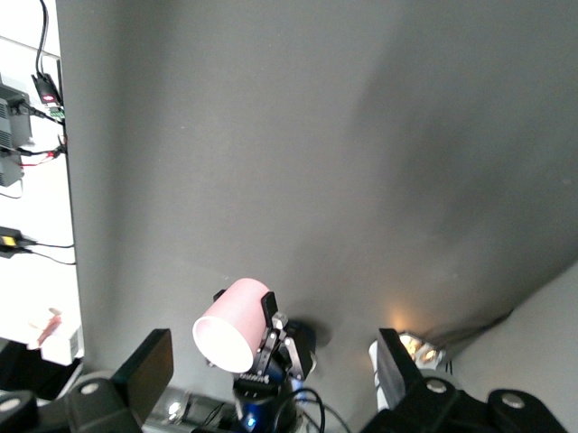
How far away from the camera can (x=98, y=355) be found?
1.32 metres

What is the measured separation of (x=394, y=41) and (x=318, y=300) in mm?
680

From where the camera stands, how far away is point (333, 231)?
837 mm

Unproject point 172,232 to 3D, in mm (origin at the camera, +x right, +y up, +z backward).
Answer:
(-303, -37, -894)

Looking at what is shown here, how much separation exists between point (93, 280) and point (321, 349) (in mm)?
739

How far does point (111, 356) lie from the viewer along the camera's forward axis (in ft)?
4.30

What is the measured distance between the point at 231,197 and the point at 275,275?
0.27 m

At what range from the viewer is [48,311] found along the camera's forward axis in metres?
1.16

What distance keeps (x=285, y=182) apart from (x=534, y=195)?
1.722 feet

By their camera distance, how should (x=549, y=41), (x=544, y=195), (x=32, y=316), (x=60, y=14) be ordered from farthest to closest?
1. (x=32, y=316)
2. (x=544, y=195)
3. (x=60, y=14)
4. (x=549, y=41)

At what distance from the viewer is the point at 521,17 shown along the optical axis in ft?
1.79

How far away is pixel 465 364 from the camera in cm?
101.7

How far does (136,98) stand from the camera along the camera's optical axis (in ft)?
2.27

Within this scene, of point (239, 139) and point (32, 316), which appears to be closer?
point (239, 139)

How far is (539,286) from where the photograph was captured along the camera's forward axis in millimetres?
876

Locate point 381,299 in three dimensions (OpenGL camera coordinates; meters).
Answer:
(0.248, -0.224, -0.961)

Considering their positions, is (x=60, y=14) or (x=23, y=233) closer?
(x=60, y=14)

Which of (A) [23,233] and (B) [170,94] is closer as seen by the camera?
(B) [170,94]

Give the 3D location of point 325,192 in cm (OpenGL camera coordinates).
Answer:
(7.6, 5.6, -77.6)

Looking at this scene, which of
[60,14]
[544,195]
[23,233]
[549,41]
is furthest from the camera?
[23,233]

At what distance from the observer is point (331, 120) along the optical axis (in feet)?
2.22

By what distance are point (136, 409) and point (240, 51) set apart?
62.0cm

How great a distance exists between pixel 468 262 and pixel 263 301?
2.112 feet
